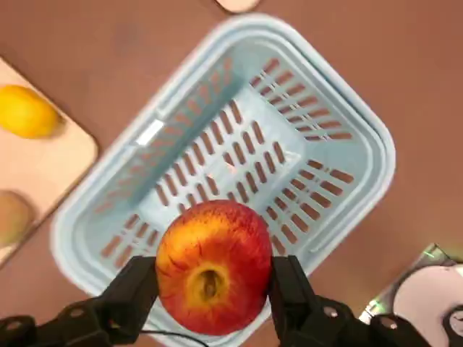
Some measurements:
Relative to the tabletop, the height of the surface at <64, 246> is 0.178 m.
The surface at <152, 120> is 0.175 m above the tabletop.
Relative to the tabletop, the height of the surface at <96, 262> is 0.162 m.
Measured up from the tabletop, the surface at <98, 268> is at 0.166 m.
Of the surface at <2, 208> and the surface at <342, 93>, the surface at <2, 208> is lower.
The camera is 0.443 m above the tabletop.
